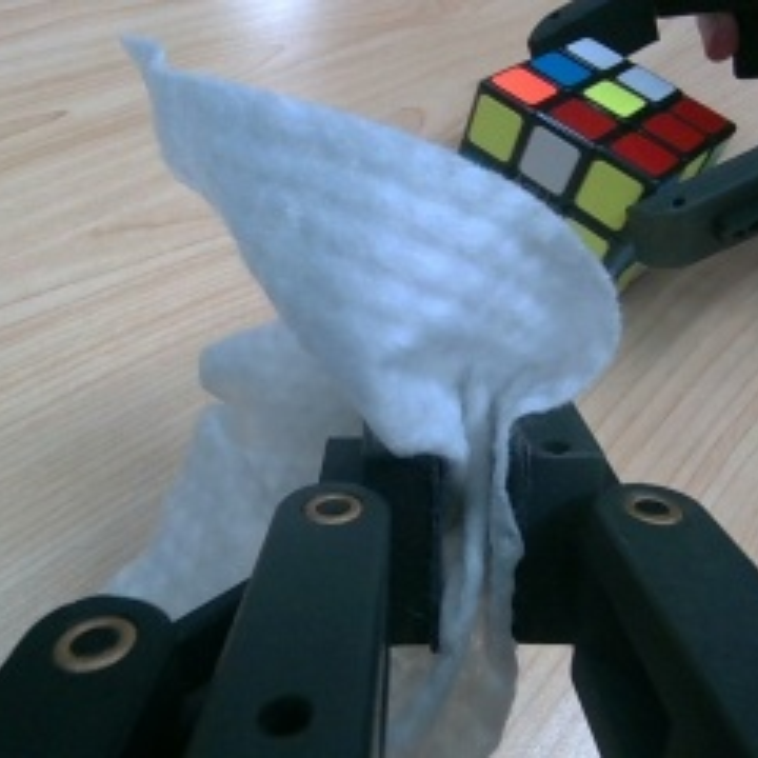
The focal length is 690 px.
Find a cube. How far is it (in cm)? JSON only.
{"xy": [585, 127], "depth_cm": 17.6}
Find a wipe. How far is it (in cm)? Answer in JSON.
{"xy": [440, 292], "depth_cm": 8.4}
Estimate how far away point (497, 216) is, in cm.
8.3
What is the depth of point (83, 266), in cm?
18.8
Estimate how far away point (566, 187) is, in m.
0.18
